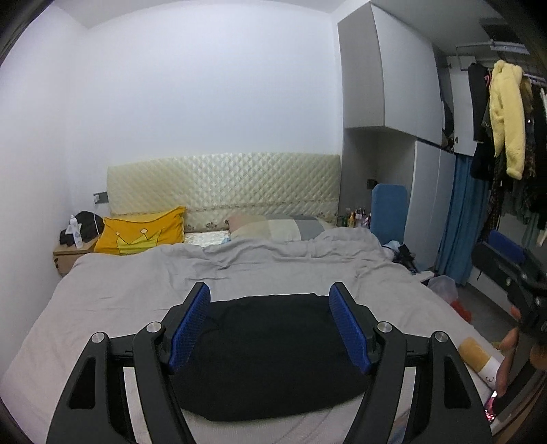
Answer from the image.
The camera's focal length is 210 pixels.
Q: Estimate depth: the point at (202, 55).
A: 1.102 metres
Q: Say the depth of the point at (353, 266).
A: 0.934 metres
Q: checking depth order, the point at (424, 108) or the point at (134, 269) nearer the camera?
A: The point at (134, 269)
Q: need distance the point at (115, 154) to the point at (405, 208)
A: 2.199 metres
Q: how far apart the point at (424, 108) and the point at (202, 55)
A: 1.700 metres
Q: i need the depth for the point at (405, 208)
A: 1.298 metres
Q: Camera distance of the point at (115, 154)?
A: 1.194 metres
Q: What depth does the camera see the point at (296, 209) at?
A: 1.550 metres
